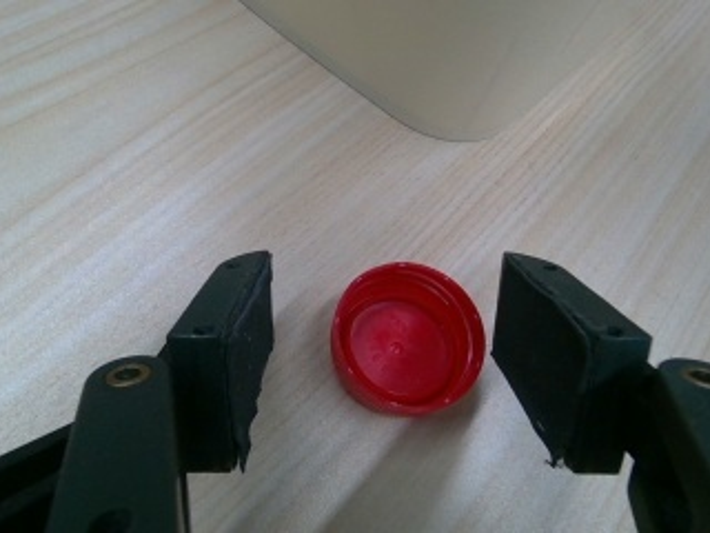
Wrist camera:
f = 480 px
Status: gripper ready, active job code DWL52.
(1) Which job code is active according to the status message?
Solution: DWL52
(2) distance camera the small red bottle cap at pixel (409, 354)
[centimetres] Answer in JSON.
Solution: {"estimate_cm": 10.8}
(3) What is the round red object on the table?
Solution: It is a plastic bottle cap lying with its open side up.
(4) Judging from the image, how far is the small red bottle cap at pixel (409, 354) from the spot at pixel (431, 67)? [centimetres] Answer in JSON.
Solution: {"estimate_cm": 7.3}
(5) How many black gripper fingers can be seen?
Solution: There are two black gripper fingers.
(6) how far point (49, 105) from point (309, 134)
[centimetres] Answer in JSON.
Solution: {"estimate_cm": 7.0}
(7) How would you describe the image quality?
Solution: Slightly soft and a bit grainy
